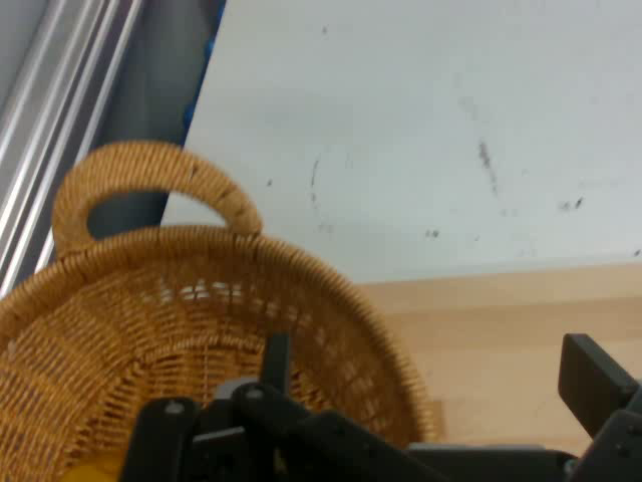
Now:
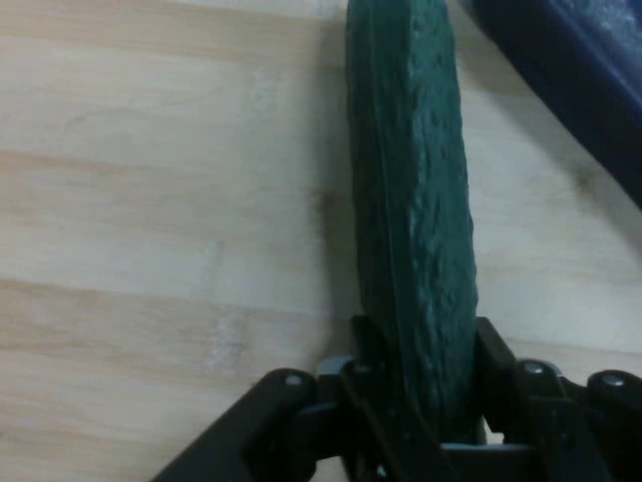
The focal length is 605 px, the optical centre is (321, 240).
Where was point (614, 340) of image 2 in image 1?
out of view
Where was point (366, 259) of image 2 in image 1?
out of view
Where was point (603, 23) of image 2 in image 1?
out of view
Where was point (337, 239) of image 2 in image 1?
out of view
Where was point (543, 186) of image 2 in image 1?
out of view
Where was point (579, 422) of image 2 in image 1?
on the gripper
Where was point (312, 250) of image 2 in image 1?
out of view
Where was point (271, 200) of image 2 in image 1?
out of view
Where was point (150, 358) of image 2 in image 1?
out of view
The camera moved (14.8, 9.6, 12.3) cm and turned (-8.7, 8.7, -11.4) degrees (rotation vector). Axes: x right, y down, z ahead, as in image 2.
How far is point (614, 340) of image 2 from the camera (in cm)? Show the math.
Same point in image 1: out of view, so can't triangulate
Depth ~ 21.3 cm
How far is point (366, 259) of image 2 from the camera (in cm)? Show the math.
Same point in image 1: out of view, so can't triangulate
Depth ~ 16.8 cm
